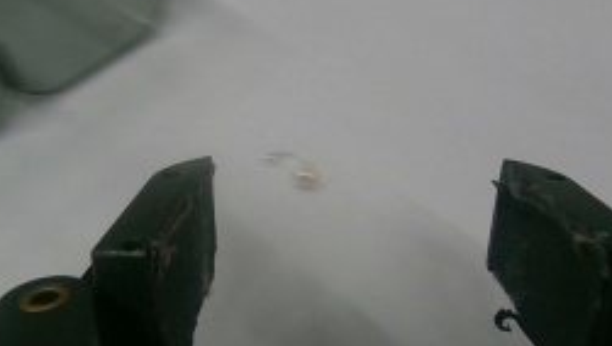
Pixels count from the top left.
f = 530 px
Q: Along the viewing direction, how far away is the surface at (601, 244)?
(a) 2.7 inches (b) 5.0 inches (c) 9.4 inches (d) 17.7 inches
A: (a) 2.7 inches
Q: Along the viewing direction, how far away is the surface at (566, 218)?
(a) 3.0 inches (b) 1.6 inches
A: (a) 3.0 inches
Q: Along the viewing direction, how far away is the surface at (369, 174)?
(a) 16.3 inches (b) 3.7 inches (c) 6.1 inches (d) 10.0 inches
A: (c) 6.1 inches
Q: Along the viewing direction, how far away is the surface at (457, 330)?
(a) 5.0 inches (b) 3.5 inches
A: (a) 5.0 inches
Q: Along the viewing direction, how far away is the surface at (544, 18)?
(a) 8.6 inches (b) 15.6 inches (c) 4.8 inches
A: (a) 8.6 inches
Q: Along the viewing direction, how far away is the surface at (157, 261)?
(a) 5.4 inches (b) 2.7 inches
A: (b) 2.7 inches
